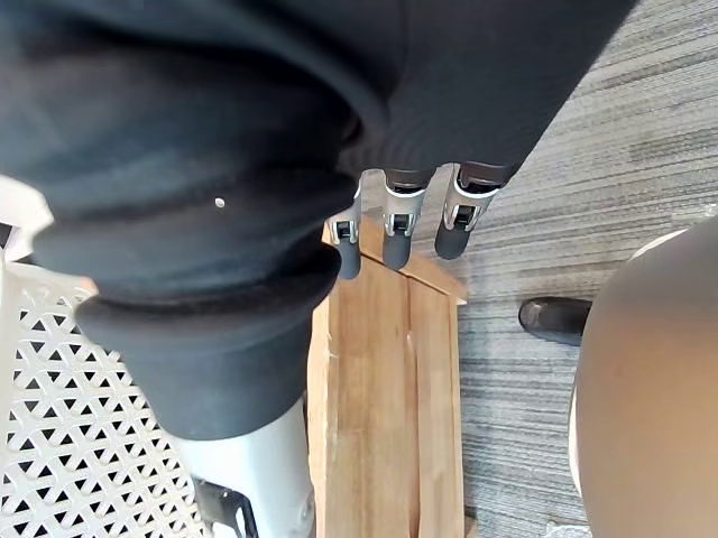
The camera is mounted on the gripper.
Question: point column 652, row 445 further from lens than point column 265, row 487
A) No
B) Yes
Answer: B

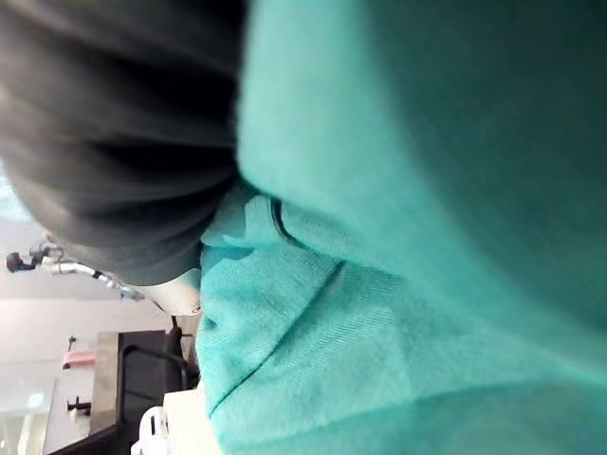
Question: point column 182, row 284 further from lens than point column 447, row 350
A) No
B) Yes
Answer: B

